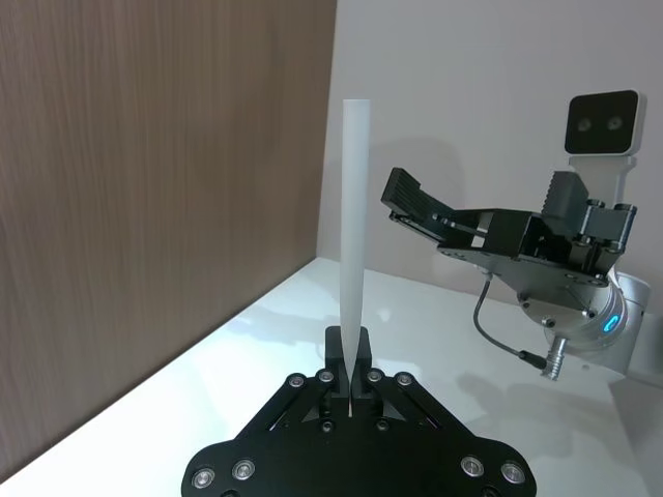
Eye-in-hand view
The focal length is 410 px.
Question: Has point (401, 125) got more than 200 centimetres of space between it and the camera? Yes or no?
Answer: No.

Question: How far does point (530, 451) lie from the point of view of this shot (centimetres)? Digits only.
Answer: 41.3

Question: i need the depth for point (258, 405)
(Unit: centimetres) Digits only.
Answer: 43.7

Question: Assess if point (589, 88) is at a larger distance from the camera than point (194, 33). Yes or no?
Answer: Yes.

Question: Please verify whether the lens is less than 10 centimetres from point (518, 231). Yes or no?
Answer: No.

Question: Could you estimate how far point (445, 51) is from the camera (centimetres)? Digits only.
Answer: 62.4

